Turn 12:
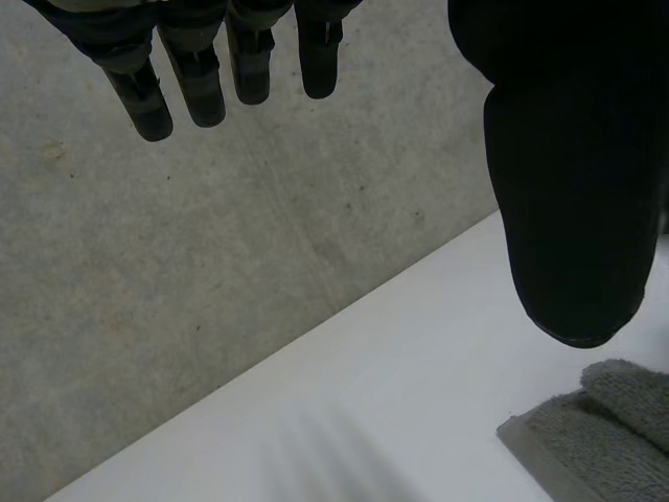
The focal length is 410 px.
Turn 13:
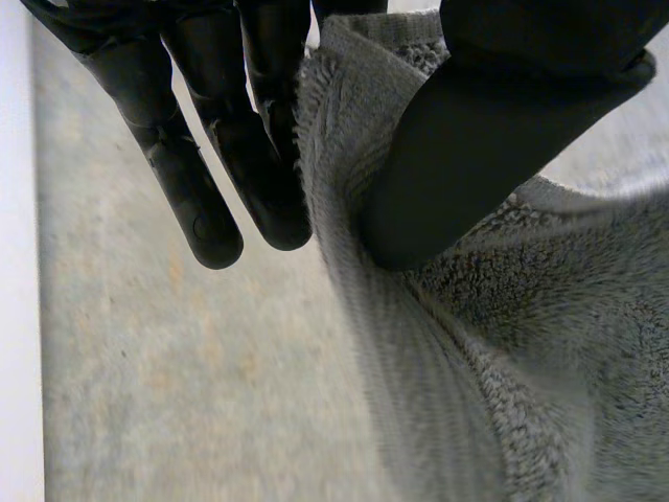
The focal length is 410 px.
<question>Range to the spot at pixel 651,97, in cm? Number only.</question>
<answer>87.0</answer>
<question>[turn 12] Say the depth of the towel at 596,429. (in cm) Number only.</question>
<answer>26.2</answer>
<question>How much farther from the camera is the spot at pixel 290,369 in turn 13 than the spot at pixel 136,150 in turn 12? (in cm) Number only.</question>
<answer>10.0</answer>
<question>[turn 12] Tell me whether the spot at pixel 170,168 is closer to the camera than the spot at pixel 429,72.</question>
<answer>yes</answer>
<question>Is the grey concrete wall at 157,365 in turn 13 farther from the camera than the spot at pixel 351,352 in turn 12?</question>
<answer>yes</answer>
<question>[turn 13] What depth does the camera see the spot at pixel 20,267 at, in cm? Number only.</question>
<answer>66.3</answer>
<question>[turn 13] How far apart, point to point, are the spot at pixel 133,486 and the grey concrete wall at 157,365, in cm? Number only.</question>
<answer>18.0</answer>
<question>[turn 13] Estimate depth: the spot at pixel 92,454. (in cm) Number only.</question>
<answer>62.6</answer>
